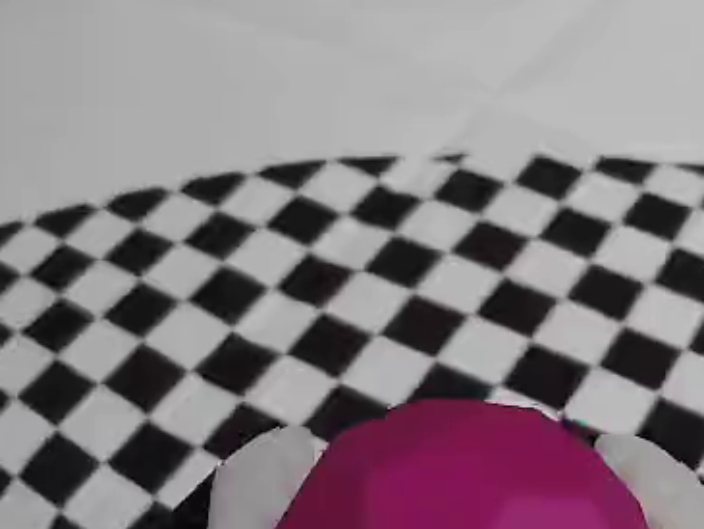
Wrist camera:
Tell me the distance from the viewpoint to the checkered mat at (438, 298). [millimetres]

Approx. 325 mm.

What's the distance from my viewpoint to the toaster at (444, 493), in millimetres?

There isn't a toaster in this view.

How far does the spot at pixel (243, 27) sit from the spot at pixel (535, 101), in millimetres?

Approx. 142 mm.

